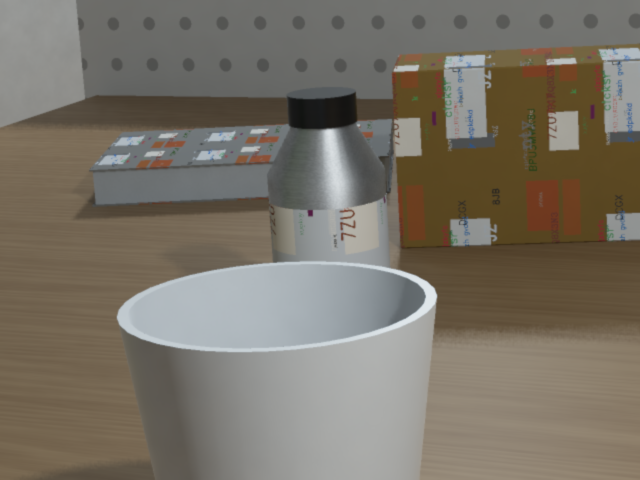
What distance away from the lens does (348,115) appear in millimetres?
757

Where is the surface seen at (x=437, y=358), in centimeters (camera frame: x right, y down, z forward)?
(5.0, 5.1, 76.3)

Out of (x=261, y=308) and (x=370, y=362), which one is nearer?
(x=370, y=362)

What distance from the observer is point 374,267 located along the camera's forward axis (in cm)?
53.1

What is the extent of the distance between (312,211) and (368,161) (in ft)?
0.108

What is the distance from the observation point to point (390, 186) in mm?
1097

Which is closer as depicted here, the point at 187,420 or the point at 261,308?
the point at 187,420

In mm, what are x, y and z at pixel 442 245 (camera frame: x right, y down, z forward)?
(65, 3, 947)

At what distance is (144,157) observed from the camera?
111.9cm

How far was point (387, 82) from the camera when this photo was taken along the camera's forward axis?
1.414m

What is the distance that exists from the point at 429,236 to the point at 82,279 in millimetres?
184

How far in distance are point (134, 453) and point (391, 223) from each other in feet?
1.193

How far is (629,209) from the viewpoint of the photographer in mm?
932

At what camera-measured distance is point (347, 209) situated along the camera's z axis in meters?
0.752

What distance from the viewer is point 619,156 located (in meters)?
0.926

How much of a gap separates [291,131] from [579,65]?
21.5cm

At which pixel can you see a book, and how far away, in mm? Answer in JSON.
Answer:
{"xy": [205, 163], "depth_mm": 1089}
